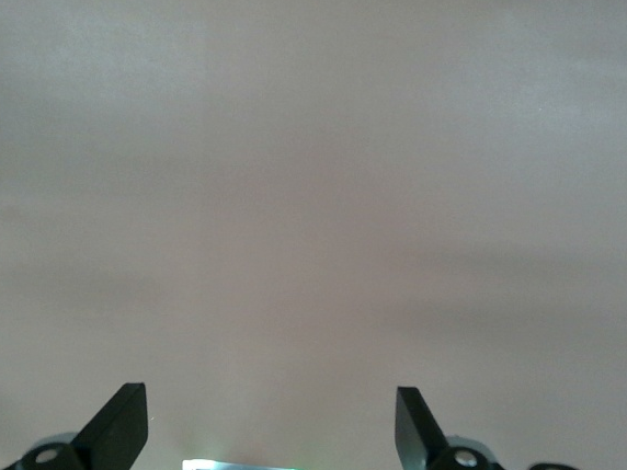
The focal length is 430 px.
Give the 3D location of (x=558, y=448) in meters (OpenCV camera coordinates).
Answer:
(0.377, 0.330, 0.651)

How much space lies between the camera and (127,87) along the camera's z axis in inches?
21.04

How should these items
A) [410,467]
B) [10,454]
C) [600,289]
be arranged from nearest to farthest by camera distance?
[410,467] < [600,289] < [10,454]

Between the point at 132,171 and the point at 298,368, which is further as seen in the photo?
the point at 298,368

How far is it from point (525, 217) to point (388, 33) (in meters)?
0.298

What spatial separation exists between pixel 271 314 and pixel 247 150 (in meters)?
0.231

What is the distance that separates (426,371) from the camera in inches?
24.51

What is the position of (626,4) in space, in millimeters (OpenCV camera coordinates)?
(371, -273, 513)

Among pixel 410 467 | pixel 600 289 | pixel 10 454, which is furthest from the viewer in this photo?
pixel 10 454

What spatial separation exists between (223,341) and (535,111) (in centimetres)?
52.2

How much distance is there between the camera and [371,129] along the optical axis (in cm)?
54.7

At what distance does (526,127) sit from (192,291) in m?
0.496

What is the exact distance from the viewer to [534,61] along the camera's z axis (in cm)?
52.8

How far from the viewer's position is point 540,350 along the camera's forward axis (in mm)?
615

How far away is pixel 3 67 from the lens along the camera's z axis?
0.529 metres

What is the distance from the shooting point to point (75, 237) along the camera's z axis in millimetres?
578

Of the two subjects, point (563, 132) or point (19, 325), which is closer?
point (563, 132)

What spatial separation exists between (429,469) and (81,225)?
589 mm

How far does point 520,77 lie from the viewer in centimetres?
53.2

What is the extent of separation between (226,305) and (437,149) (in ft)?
1.171

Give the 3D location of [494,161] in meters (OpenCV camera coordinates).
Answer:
(0.235, -0.095, 0.555)

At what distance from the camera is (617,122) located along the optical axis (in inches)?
21.39

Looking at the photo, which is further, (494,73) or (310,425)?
(310,425)
